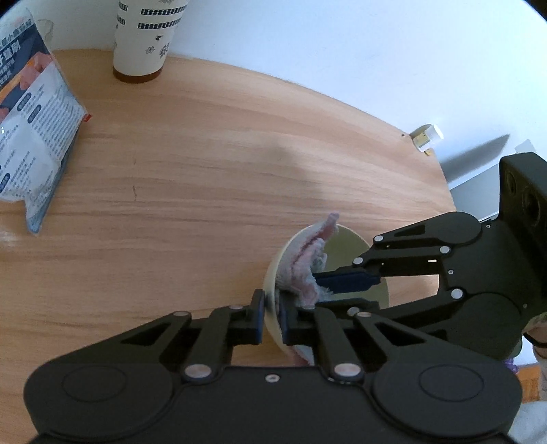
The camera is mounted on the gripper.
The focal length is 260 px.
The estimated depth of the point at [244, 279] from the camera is 228 mm.
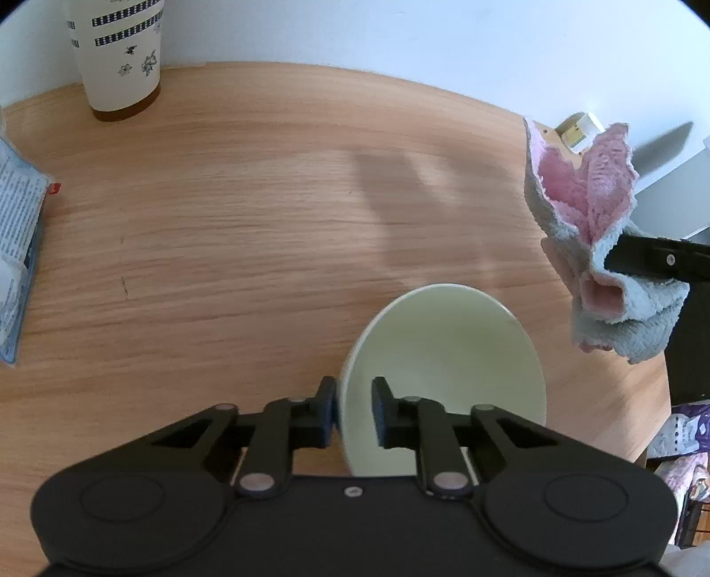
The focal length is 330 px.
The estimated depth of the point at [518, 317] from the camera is 261 mm.
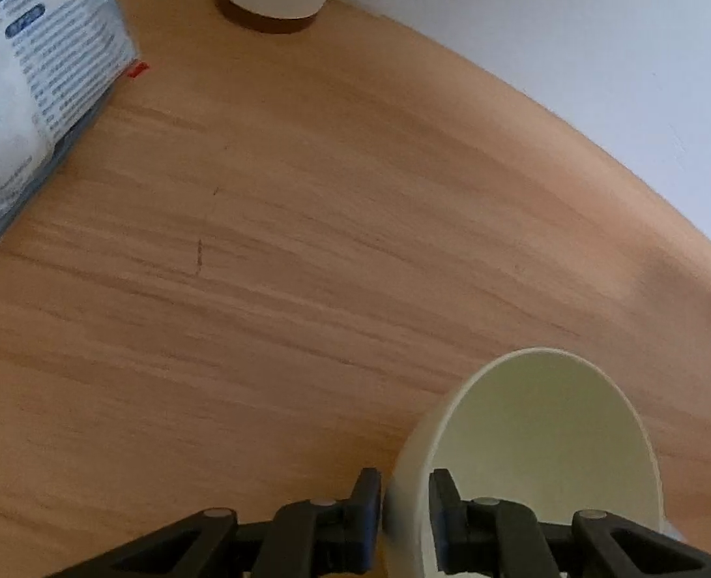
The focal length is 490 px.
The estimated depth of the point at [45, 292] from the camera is 160 mm.
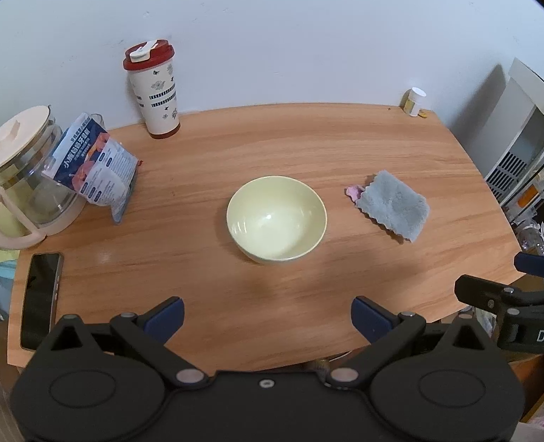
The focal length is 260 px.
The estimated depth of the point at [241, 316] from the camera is 312 mm.
